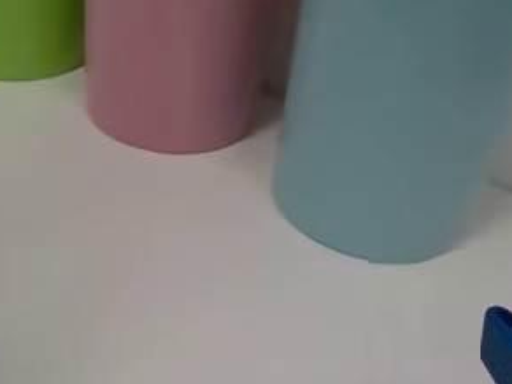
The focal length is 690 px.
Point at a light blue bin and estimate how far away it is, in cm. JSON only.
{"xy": [411, 39], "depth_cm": 39.0}
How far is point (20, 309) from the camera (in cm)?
40.4
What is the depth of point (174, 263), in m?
0.45
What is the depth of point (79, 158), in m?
0.54
